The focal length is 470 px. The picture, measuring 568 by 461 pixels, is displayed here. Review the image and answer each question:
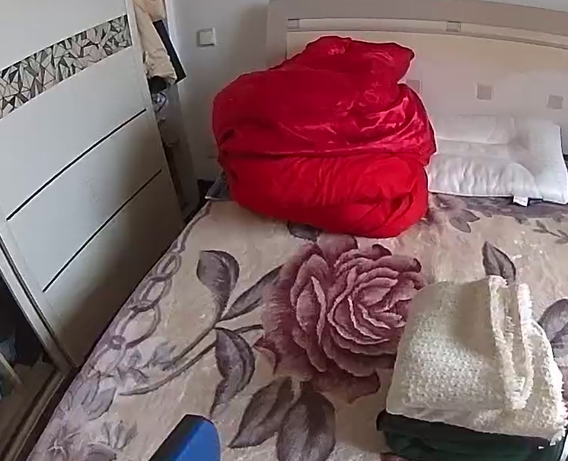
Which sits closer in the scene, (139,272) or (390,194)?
(390,194)

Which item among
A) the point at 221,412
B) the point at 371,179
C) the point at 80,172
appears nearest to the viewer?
the point at 221,412

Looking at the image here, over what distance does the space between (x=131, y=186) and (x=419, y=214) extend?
39.71 inches

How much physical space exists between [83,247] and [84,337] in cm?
29.4

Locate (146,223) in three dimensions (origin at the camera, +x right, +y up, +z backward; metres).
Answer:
(-0.521, 0.034, -1.713)

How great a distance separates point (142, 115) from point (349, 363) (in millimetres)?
1197

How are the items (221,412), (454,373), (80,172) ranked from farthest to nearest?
(80,172) > (221,412) > (454,373)

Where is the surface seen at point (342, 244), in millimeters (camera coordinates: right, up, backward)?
(141, -34, -1128)

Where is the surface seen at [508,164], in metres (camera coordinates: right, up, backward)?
(0.651, 0.206, -1.258)

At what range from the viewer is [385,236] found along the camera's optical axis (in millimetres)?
1120

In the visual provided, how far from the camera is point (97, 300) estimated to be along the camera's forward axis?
150.6cm

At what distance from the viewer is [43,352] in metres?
1.38

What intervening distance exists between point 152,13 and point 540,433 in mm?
1744

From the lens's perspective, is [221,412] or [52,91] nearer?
[221,412]

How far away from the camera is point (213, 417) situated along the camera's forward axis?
779mm

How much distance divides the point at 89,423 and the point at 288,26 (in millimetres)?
1425

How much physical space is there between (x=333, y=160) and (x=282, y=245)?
0.24 m

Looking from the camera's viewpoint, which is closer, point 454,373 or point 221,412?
point 454,373

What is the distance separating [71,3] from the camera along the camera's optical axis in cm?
121.3

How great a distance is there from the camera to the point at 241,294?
1.03 m

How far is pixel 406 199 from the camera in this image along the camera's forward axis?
1096mm

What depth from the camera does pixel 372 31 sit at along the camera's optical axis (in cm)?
148.9

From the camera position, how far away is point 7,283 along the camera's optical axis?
118.2 centimetres
